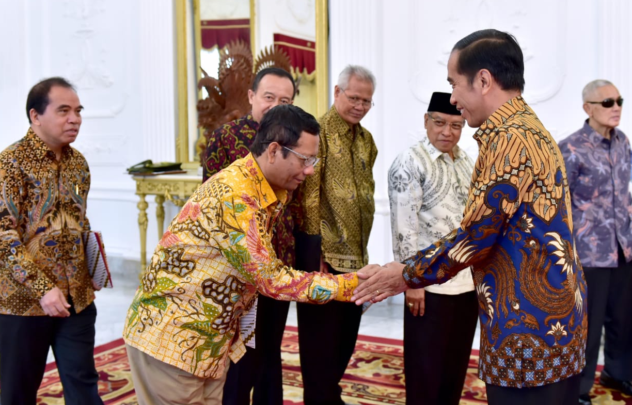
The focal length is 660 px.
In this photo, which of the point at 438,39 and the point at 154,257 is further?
the point at 438,39

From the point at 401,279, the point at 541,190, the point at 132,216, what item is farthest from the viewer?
the point at 132,216

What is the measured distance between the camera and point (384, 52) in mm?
5642

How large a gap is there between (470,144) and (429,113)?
8.53 feet

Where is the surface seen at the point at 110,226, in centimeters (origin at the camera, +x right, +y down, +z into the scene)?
(-223, 26, 716)

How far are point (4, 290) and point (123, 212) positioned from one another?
4.48 meters

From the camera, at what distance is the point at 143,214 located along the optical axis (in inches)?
251

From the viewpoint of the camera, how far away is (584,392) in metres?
3.52

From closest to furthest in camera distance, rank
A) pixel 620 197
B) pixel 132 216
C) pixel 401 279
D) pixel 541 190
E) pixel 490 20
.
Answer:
pixel 541 190 < pixel 401 279 < pixel 620 197 < pixel 490 20 < pixel 132 216

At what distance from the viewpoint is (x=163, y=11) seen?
21.8ft

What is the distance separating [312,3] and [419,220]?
3.65m

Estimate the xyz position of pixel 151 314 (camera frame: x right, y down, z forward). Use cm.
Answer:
(-47, 32, 187)

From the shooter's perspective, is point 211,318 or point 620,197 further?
point 620,197

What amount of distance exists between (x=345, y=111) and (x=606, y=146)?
1506 millimetres

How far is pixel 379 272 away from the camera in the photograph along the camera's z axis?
2093 mm

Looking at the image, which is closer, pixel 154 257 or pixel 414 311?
pixel 154 257

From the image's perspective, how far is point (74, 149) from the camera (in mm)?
3027

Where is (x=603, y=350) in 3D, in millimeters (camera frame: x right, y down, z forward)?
(1704, 874, 3907)

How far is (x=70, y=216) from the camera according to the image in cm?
285

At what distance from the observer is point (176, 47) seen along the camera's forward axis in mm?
6684

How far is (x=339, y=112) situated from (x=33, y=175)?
1.42 meters

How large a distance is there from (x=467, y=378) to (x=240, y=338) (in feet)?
7.31

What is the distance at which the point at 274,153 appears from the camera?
1.94 metres
